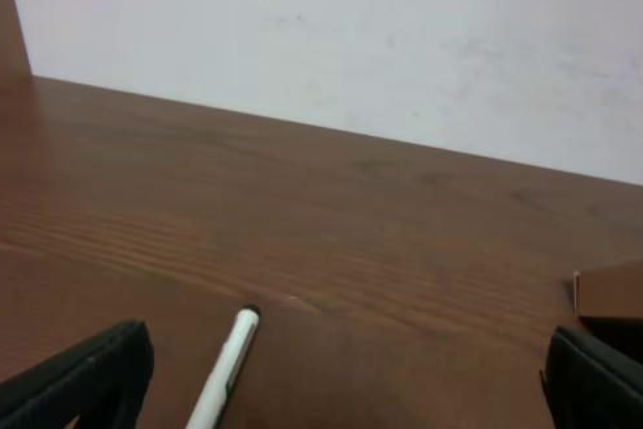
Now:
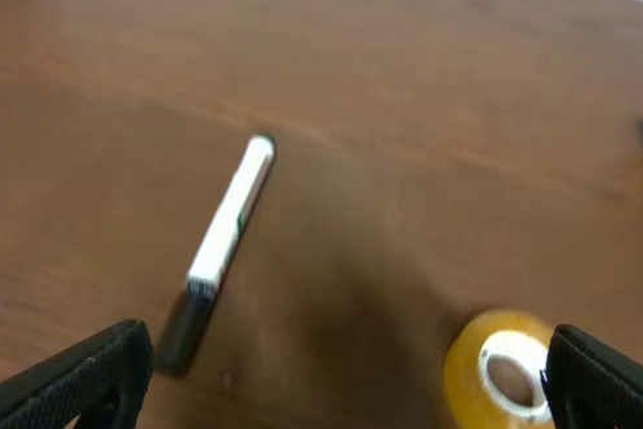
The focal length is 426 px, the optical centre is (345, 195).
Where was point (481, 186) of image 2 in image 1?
[435, 347]
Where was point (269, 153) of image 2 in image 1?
[255, 322]
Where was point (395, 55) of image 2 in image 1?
[362, 228]
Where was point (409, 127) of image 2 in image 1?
[374, 293]
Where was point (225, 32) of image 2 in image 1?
[220, 209]
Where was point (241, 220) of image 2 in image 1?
[229, 384]
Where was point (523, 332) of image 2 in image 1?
out of view
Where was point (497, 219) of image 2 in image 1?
[449, 377]
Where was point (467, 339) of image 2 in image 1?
out of view
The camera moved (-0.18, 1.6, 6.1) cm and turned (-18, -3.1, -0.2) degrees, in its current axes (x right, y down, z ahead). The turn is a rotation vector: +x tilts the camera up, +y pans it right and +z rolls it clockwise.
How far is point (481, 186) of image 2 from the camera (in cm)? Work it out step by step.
Match in image 1: (435, 347)
Lens distortion: small
Without the rotation = (435, 347) rotated by (18, 3.1, 0.2) degrees = (453, 208)
Shift in x = 453 - 481 = -28 px
Pixels from centre = 453 - 345 = 108 px
Depth = (focal length · move right - pixels from centre · move ahead) / shift = (426 · (-0.18) - 108 · 6.1) / (-28) = (-76.68 - 658.8) / (-28) = -735.48 / (-28) = 26.3 cm
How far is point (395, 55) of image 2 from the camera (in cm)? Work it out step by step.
Match in image 1: (362, 228)
Lens distortion: small
Without the rotation = (362, 228) rotated by (18, 3.1, 0.2) degrees = (386, 92)
Shift in y = 92 - 55 = 37 px
Pixels from centre = 92 - 195 = -103 px
Depth = (focal length · move down - pixels from centre · move ahead) / shift = (426 · 1.6 - (-103) · 6.1) / 37 = (681.6 - (-628.3)) / 37 = 1309.9 / 37 = 35.4 cm
